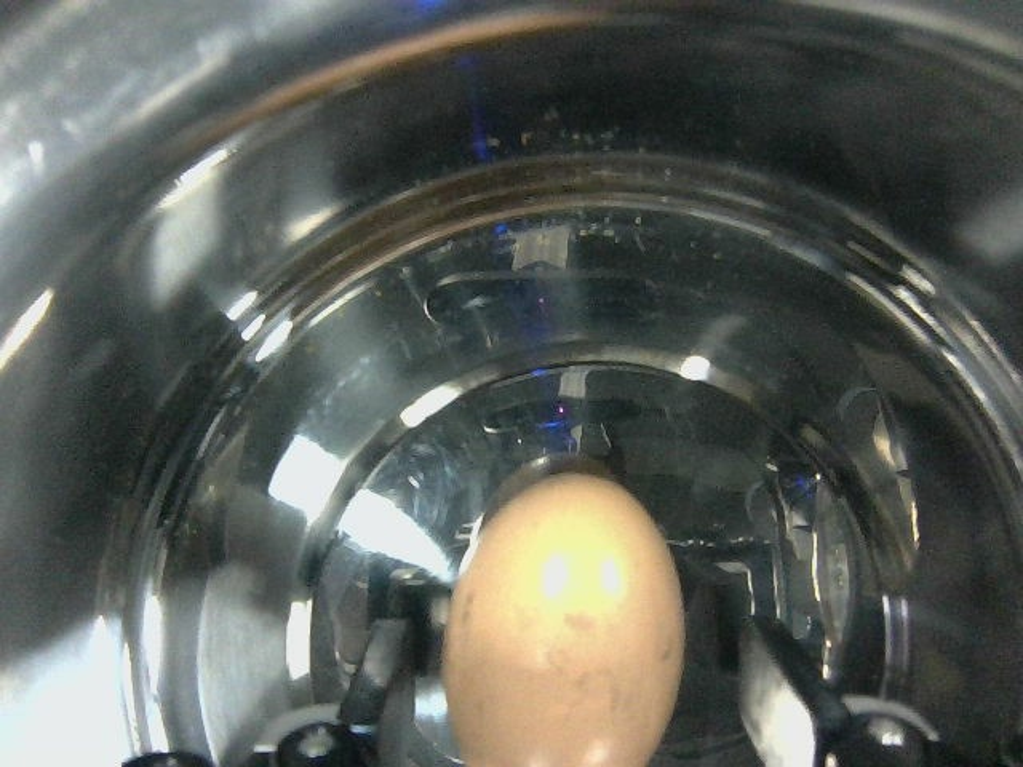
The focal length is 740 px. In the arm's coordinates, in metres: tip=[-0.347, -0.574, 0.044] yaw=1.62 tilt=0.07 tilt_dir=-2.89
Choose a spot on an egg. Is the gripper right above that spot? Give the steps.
Egg: pixel (566, 630)
Going straight down, the gripper lands at: (573, 651)
Gap right in the picture ≈ -0.003 m
Gap up in the picture ≈ 0.020 m
Picture right, in the arm's axes = (cos(yaw), sin(yaw)) = (cos(1.62), sin(1.62)) = (-0.049, 0.999)
Picture up, in the arm's axes = (-sin(yaw), cos(yaw)) = (-0.999, -0.049)
Move = gap right × picture right + gap up × picture up = -0.003 × (-0.049, 0.999) + 0.020 × (-0.999, -0.049) = (-0.020, -0.004) m
Target = tip + move = (-0.347, -0.574) + (-0.020, -0.004) = (-0.367, -0.578) m
Distance to move = √((-0.020)² + (-0.004)²) = 0.02040 m
Lined up (within 0.02 m)? 0.02040 ≥ 0.02, so no
